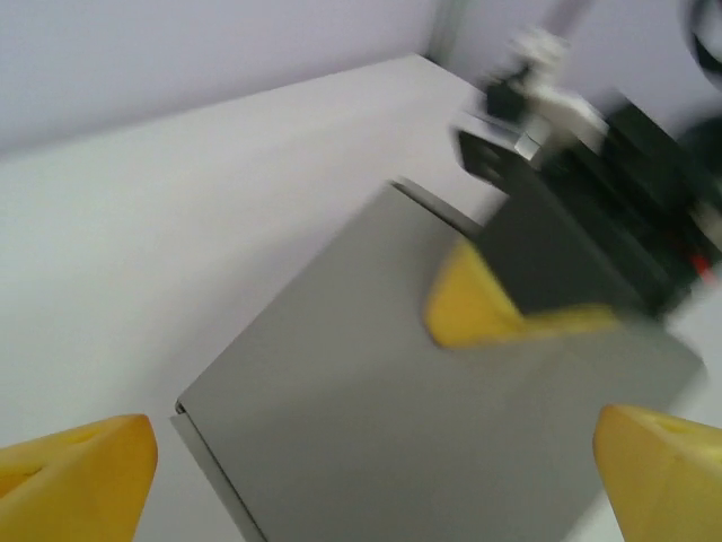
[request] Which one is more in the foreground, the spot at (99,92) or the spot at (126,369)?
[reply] the spot at (126,369)
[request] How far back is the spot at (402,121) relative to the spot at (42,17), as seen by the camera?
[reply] 0.187 meters
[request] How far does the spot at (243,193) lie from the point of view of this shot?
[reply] 0.426 meters
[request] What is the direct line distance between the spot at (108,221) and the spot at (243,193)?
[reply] 0.119 meters
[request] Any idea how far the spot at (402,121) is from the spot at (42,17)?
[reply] 0.394 meters
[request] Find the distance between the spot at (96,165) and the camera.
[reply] 0.412 meters
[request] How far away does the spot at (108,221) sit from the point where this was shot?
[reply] 0.369 meters
